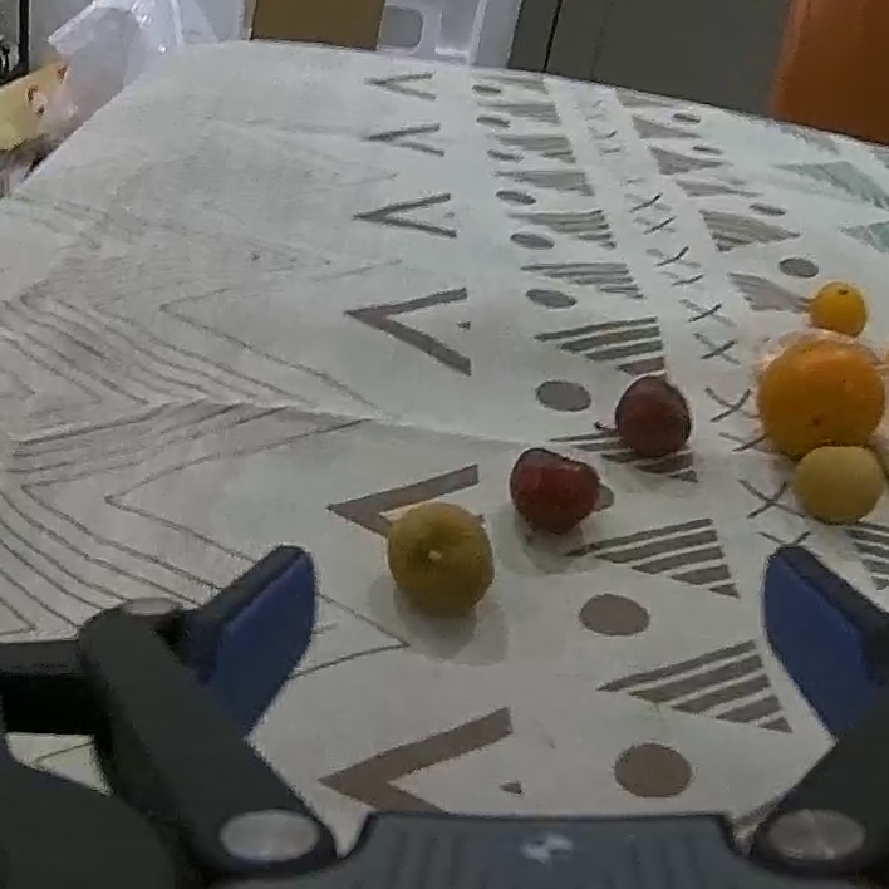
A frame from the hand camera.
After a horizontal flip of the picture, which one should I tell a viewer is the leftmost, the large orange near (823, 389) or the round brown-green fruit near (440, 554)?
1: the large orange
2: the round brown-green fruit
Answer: 1
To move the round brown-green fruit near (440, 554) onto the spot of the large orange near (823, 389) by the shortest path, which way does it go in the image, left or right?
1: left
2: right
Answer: 2
